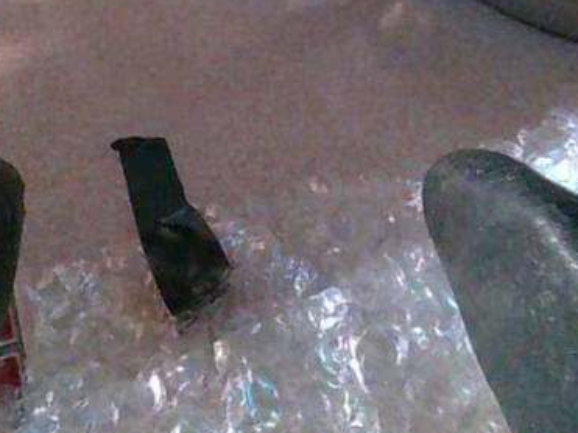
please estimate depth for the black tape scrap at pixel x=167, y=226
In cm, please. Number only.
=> 15.2
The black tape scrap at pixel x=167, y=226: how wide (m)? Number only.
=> 0.016
